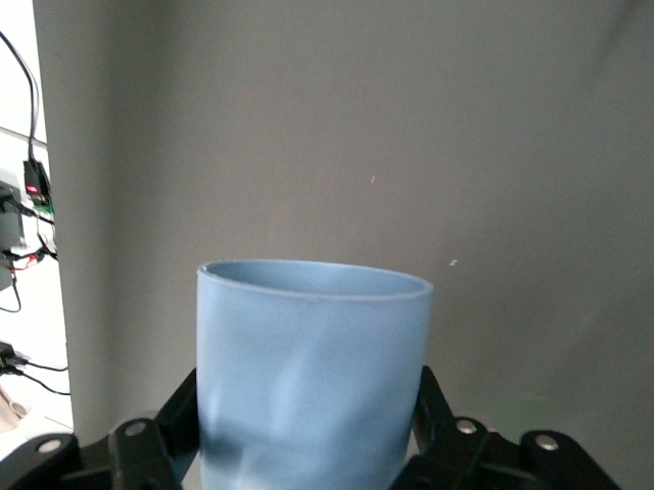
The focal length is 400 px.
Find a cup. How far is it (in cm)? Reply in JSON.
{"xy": [312, 346], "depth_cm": 10.0}
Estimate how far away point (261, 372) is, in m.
0.10
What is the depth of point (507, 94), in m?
0.44
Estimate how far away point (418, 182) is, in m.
0.51
